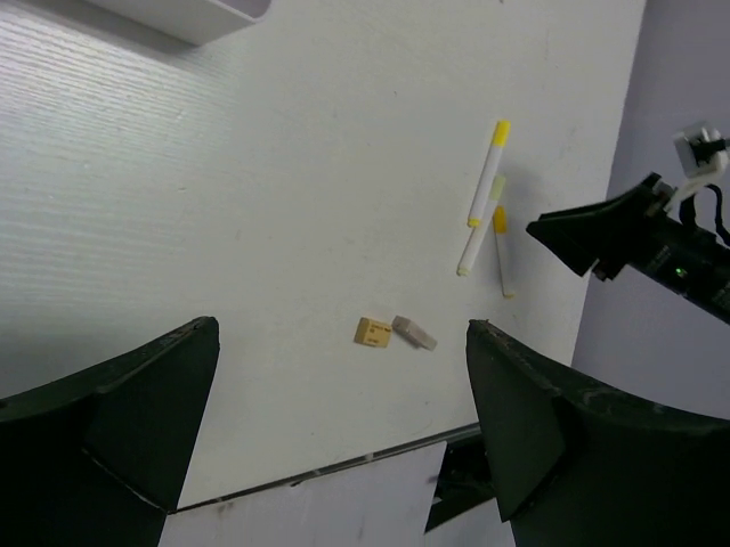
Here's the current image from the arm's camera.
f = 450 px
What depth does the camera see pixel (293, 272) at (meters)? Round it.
About 0.35 meters.
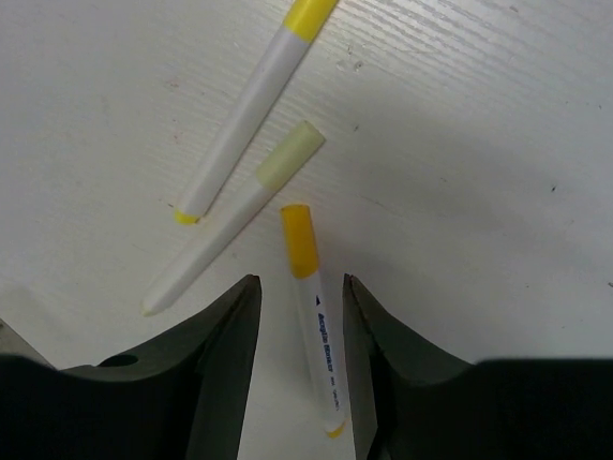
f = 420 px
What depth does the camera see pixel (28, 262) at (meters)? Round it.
About 0.22 meters.
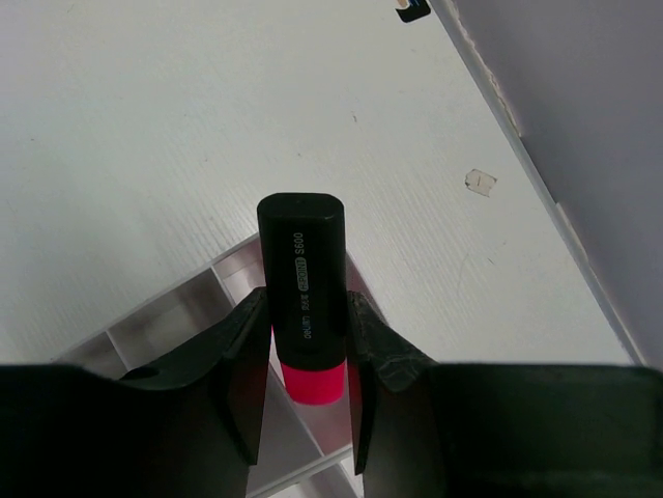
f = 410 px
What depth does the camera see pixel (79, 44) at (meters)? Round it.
About 0.27 meters.
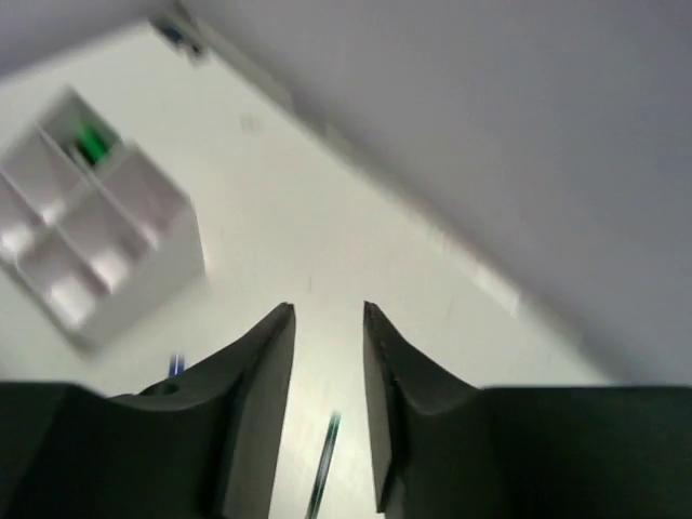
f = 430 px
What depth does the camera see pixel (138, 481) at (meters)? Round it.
About 0.05 meters.
